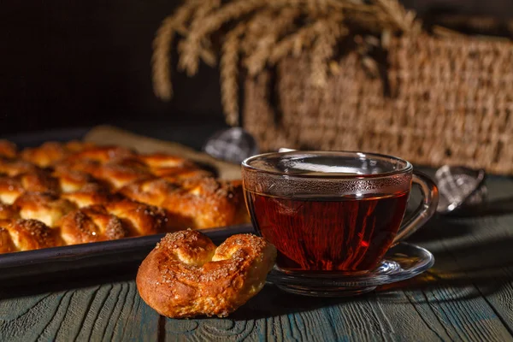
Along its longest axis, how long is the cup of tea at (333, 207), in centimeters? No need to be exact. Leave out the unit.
11

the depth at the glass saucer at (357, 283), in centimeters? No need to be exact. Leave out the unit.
60

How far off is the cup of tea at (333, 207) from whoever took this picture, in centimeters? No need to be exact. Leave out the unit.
59

